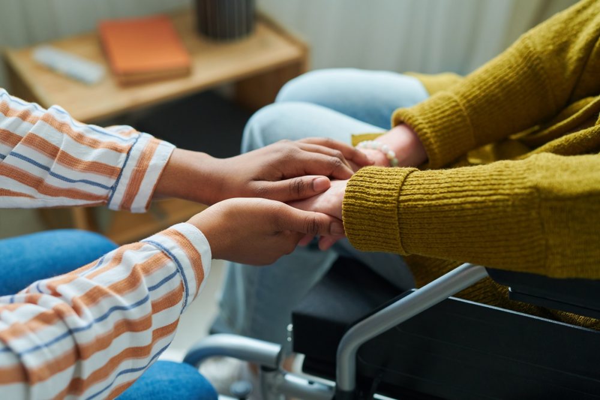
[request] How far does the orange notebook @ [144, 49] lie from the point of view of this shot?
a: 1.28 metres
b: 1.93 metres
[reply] b
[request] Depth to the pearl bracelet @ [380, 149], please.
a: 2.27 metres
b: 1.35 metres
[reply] b
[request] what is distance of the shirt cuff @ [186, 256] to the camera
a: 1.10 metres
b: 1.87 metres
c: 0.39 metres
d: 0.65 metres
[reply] a
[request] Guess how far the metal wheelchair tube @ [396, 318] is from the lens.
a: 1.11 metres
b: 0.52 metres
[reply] a
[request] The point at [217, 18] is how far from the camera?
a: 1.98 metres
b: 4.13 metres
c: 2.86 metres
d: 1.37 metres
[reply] a
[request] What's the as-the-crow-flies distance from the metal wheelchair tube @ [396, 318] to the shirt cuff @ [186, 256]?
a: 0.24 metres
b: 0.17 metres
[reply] a
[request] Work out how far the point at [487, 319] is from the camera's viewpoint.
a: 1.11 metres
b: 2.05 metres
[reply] a
